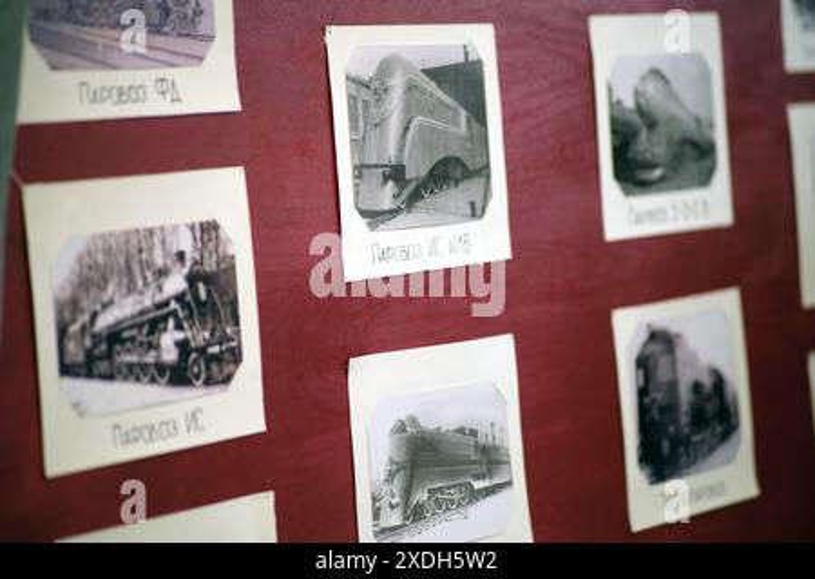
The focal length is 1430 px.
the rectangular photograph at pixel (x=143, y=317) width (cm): 11
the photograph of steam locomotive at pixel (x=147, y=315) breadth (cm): 10
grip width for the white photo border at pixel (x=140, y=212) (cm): 11
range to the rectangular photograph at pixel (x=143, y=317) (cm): 72
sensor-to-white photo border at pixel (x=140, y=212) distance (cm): 72
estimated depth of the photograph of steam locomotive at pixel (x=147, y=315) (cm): 72
